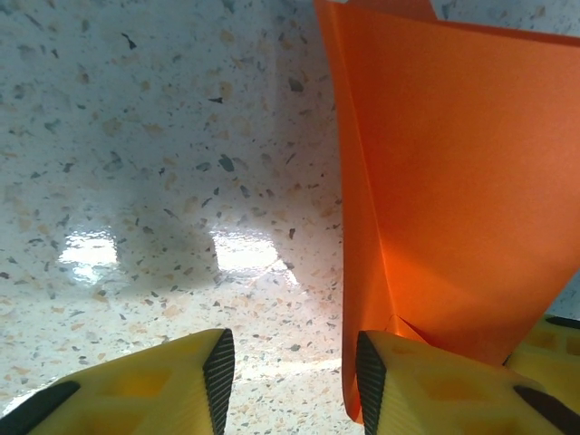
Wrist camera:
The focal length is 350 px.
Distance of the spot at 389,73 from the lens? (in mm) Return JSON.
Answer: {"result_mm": 87}
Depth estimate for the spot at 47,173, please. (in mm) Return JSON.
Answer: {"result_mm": 82}
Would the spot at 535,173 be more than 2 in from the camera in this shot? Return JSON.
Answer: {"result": true}
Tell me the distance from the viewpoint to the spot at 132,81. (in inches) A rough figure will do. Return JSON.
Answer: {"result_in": 3}
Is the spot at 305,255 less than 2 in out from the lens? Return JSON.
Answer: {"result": false}
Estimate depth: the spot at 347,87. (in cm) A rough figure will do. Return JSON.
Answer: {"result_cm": 9}
